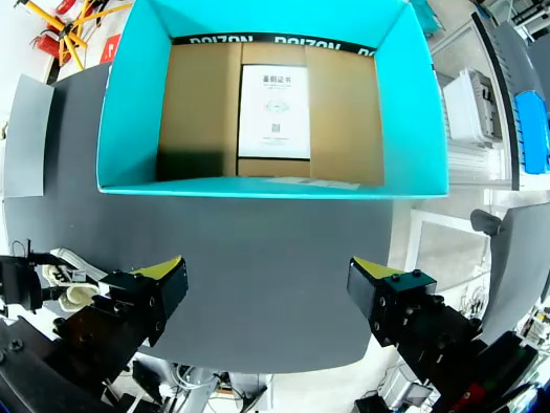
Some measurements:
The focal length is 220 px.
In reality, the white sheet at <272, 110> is eleven centimetres wide.
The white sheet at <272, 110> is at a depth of thirty-five centimetres.
